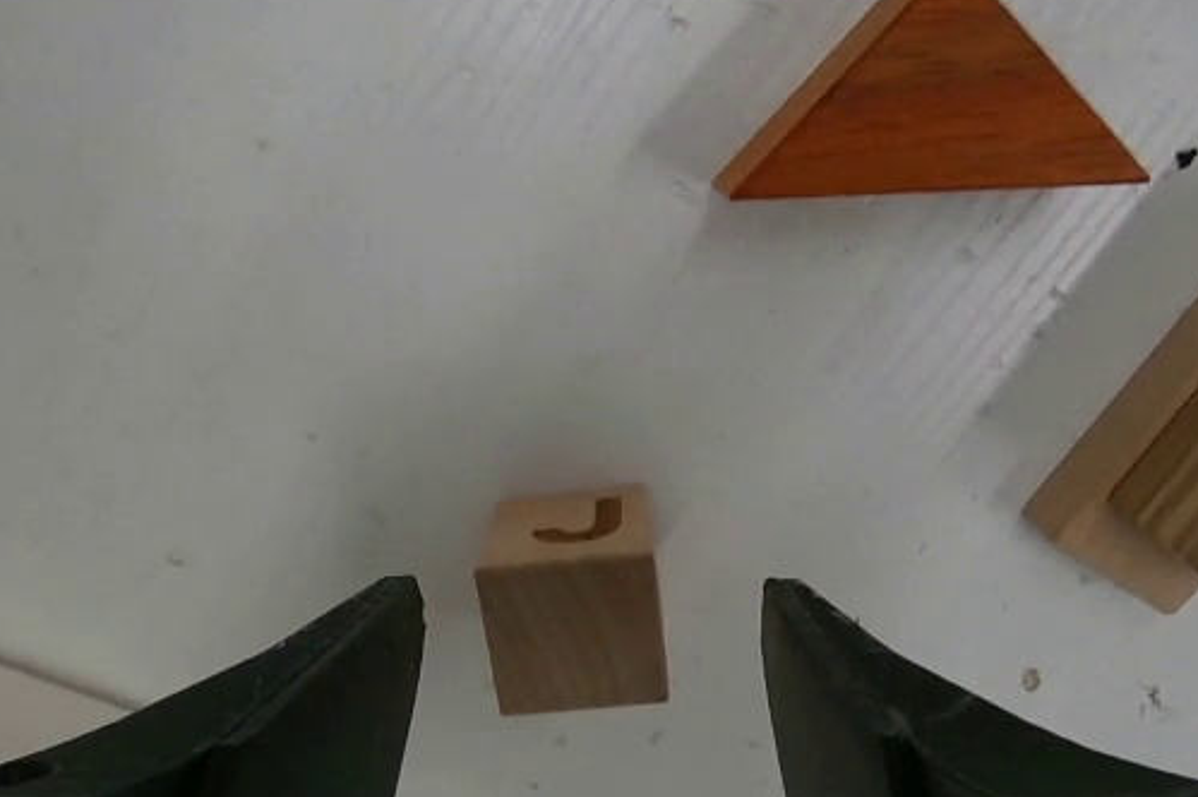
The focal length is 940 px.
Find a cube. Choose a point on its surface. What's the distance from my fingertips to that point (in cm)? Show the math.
Where the fingertips would meet: pixel (584, 598), depth ~ 14.9 cm
Cube: pixel (570, 567), depth ~ 15.0 cm
Ahead = object depth - fingertip depth = 15.0 - 14.9 = 0.1 cm
Right of the fingertips ~ -0.2 cm
Down from the fingertips ~ -0.5 cm
Straight-line distance = sqrt(ahead**2 + right**2 + down**2) = sqrt(0.1**2 + (-0.2)**2 + (-0.5)**2) = 0.5 cm
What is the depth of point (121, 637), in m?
0.189
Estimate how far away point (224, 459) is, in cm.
17.5
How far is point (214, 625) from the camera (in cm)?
18.8
